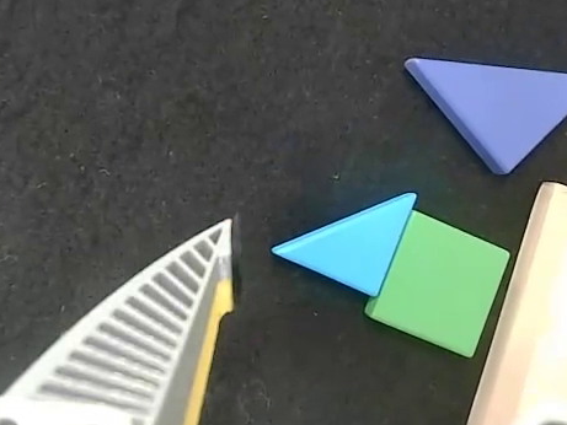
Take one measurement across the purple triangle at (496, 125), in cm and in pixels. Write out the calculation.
Real span ≈ 3.3 cm
Endpoints: (491, 171), (503, 66)
Apparent span = sqrt((503 - 491)^2 + (171 - 66)^2) = 106 px
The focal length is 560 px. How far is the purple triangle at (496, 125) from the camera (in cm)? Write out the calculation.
Depth = focal length * real span / apparent span = 560 * 3.3 / 106 = 17.4 cm
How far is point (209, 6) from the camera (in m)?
0.170
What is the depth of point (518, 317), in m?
0.176
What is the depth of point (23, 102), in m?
0.161
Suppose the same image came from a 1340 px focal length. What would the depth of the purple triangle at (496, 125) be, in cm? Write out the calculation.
Depth = focal length * real span / apparent span = 1340 * 3.3 / 106 = 41.7 cm
